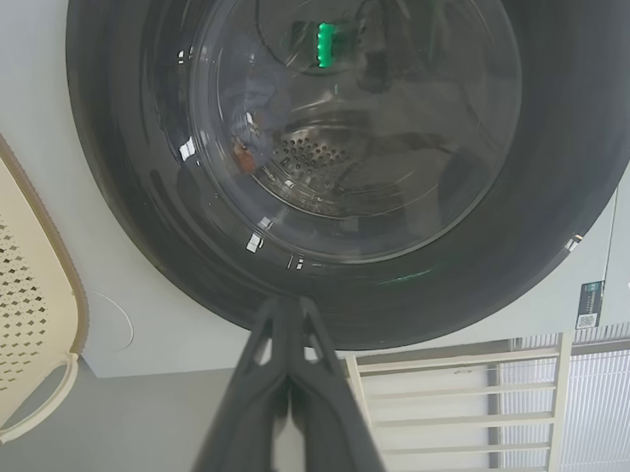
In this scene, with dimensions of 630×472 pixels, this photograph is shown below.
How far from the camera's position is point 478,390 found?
174.1cm

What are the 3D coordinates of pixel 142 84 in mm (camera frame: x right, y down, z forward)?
(-151, -132, 366)

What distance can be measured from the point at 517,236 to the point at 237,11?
329 millimetres

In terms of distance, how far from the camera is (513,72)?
362mm

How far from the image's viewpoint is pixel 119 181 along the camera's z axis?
395 millimetres

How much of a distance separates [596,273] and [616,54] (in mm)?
234

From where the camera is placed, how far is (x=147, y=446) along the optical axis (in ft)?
2.36

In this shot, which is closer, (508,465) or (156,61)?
(156,61)

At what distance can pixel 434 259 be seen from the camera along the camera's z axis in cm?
42.0

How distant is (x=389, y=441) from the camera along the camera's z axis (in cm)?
190.5

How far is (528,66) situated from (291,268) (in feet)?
0.93

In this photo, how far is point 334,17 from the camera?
0.38 m

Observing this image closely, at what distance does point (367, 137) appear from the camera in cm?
42.7

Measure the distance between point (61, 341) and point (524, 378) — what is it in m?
1.74

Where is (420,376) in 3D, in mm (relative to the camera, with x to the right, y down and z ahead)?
(449, 596, 1736)

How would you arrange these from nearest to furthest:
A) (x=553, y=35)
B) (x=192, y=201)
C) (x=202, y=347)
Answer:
(x=553, y=35) < (x=192, y=201) < (x=202, y=347)

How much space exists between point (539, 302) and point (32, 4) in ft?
1.94

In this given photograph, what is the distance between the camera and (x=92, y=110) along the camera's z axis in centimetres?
36.9

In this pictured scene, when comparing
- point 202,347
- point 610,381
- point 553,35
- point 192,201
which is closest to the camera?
point 553,35

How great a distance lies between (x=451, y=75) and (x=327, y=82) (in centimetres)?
11.3

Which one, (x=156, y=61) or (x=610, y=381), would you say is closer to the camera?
(x=156, y=61)

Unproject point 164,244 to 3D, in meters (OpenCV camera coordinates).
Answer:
(-0.153, 0.010, 0.419)
